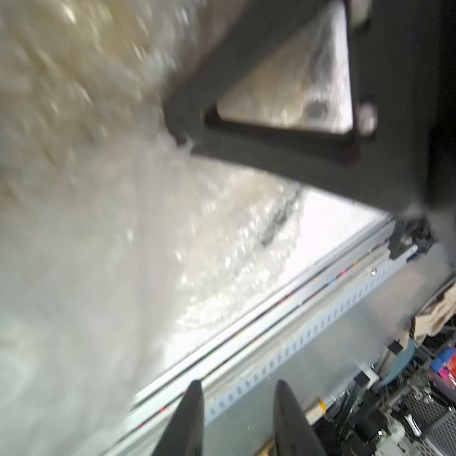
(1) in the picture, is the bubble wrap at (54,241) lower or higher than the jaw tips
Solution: The bubble wrap at (54,241) is higher in the picture.
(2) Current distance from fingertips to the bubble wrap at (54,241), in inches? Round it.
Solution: Close to 4 inches.
